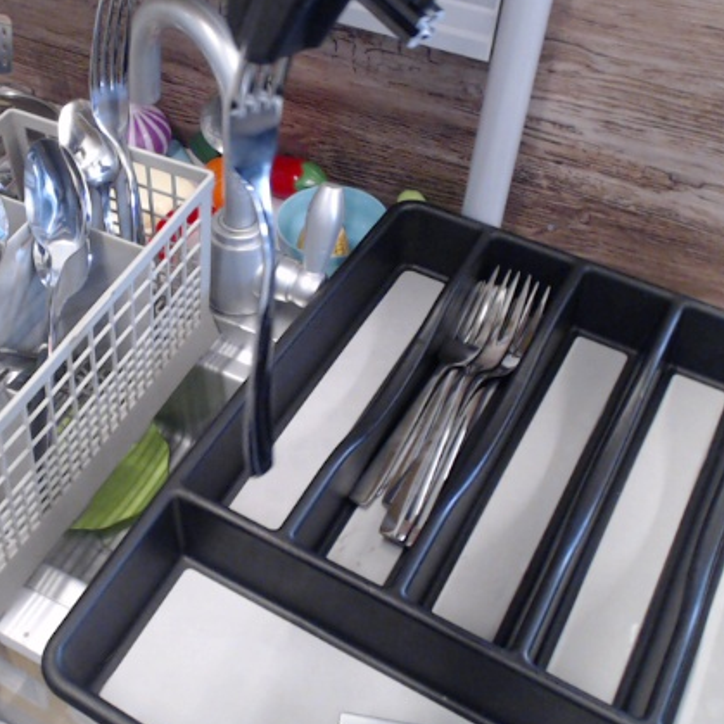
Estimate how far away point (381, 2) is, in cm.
29.5
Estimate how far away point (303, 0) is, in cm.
30.5
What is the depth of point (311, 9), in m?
0.305
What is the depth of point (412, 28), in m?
0.290
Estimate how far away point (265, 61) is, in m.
0.331
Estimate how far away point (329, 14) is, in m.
0.328
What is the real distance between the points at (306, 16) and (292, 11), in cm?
0.5
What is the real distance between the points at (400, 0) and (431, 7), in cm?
0.9
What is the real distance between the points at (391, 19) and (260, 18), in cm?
5.7
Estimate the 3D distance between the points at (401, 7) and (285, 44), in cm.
4.2
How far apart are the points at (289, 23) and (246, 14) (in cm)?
2.3
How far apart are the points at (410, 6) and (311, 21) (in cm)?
3.4
